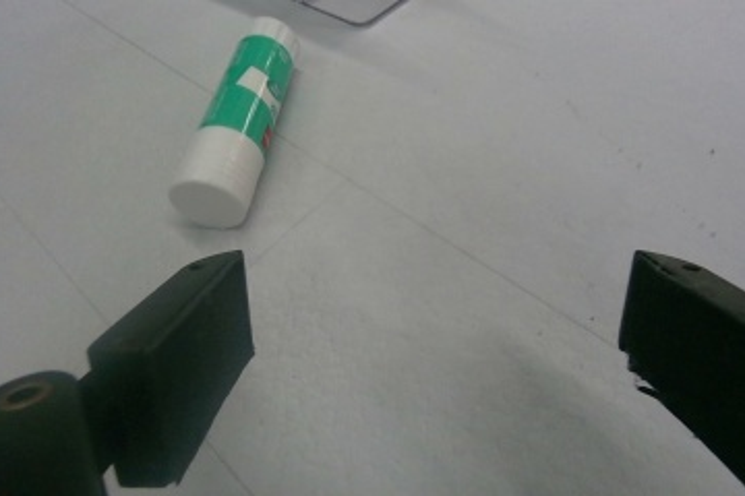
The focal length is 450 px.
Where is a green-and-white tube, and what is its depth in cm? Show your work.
Location: (222, 164)
Opposite edges: (209, 108), (271, 136)
Size in the image = √((271 - 209)² + (136 - 108)²) = 68 px
Physical size ≈ 2.3 cm
Depth = focal length · physical size / size in the image = 450 · 2.3 / 68 = 15.2 cm
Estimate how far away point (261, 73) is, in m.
0.17
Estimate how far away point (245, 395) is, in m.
0.13
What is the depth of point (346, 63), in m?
0.21
